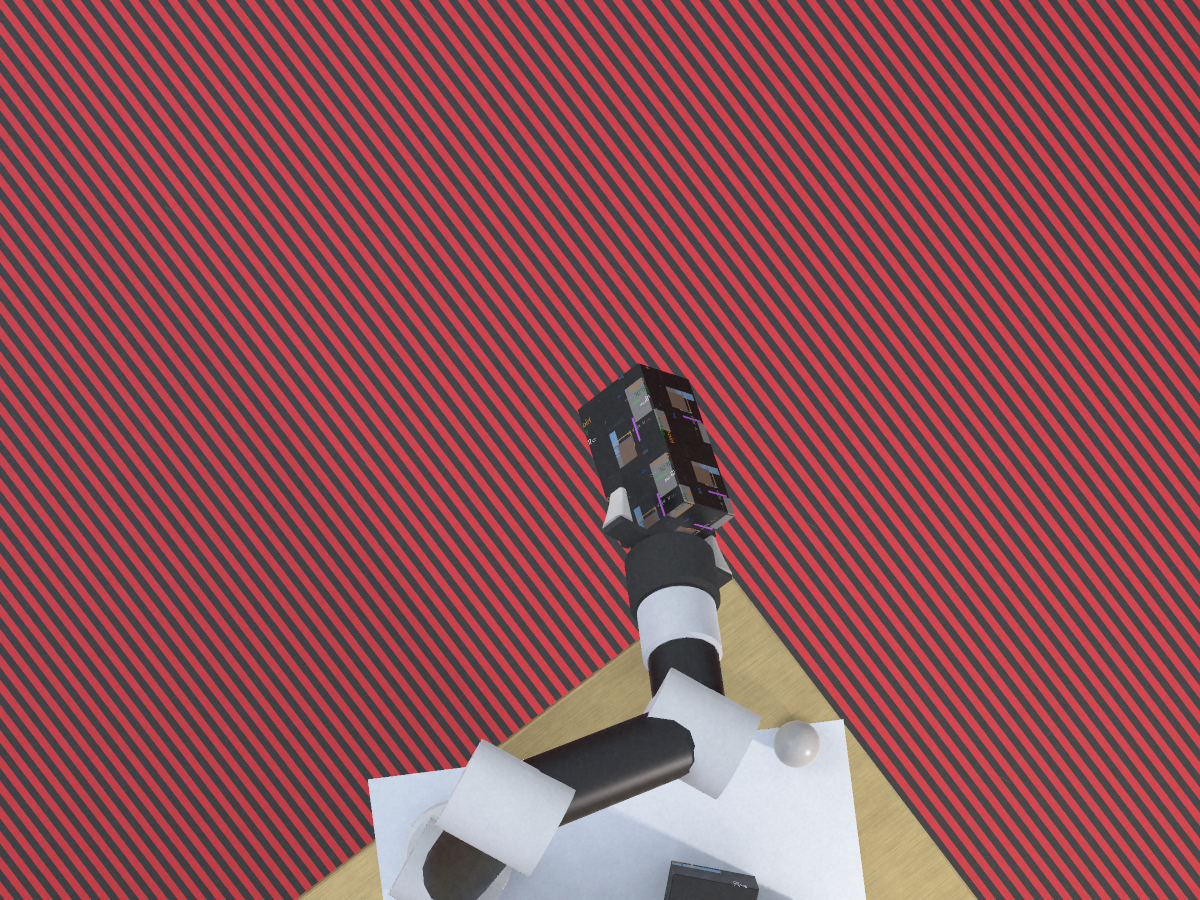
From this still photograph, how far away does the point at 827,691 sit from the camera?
12.113 ft

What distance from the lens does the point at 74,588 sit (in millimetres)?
3689

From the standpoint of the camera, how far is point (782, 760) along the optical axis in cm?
291.0

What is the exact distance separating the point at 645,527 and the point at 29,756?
118.8 cm

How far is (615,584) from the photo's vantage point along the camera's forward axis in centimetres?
369.0

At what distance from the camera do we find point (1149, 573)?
3690 millimetres

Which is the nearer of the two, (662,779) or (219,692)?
(662,779)

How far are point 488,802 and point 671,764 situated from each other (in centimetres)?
16.5

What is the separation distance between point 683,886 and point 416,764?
34.42 inches

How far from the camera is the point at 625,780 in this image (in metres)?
2.532

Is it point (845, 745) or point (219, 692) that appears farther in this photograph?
point (219, 692)

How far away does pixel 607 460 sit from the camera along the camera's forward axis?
2773mm

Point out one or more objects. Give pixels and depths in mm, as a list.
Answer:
- ball [796,744]: 2898 mm

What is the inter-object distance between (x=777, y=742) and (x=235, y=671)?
0.950 m

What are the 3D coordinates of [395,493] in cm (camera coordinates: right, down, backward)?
(-21.8, 4.6, -368.8)

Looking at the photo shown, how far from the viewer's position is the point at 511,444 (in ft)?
12.097

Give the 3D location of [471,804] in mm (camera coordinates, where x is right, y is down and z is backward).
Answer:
(-91, 252, -2463)

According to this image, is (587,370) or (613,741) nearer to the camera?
(613,741)
